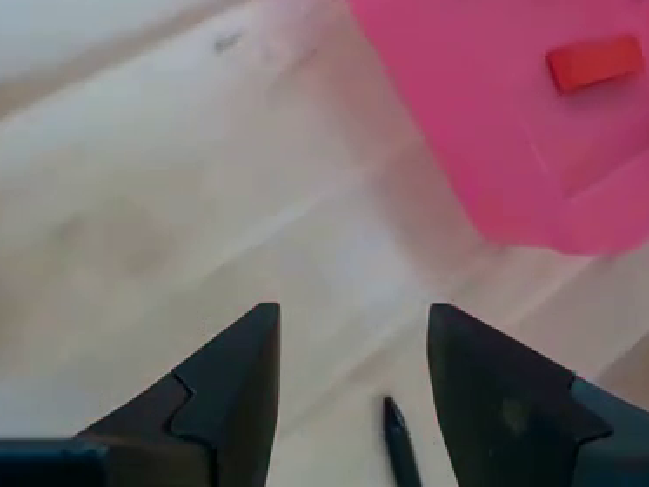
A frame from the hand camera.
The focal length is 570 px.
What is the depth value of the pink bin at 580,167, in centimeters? roughly 26.5 cm
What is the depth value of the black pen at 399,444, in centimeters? roughly 22.5 cm
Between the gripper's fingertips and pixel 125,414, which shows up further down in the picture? pixel 125,414
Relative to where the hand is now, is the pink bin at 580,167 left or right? right
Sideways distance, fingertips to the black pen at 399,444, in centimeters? 2.5 cm right
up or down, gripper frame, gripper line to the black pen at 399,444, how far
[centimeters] 10.0 cm down
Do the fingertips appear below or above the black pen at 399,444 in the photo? above
